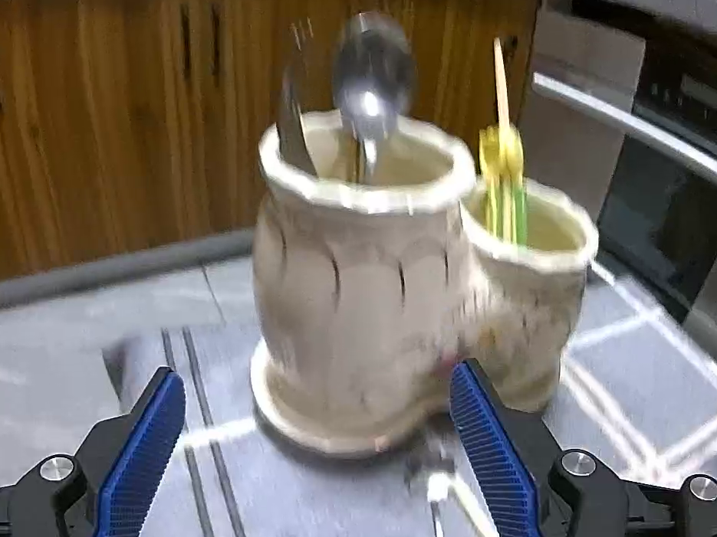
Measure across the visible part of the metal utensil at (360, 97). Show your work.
True span ≈ 3.5 cm
Edges: (333, 97), (412, 97)
Span in the image = 412 − 333 = 79 px
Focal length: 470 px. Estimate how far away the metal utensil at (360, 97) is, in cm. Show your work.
Distance from the camera = focal length × true span / span in the image = 470 × 3.5 / 79 = 20.8 cm
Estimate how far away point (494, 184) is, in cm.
24.5
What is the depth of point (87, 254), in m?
1.03
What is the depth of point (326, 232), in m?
0.16
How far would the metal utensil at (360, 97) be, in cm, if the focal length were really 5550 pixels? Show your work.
Distance from the camera = focal length × true span / span in the image = 5550 × 3.5 / 79 = 245.9 cm
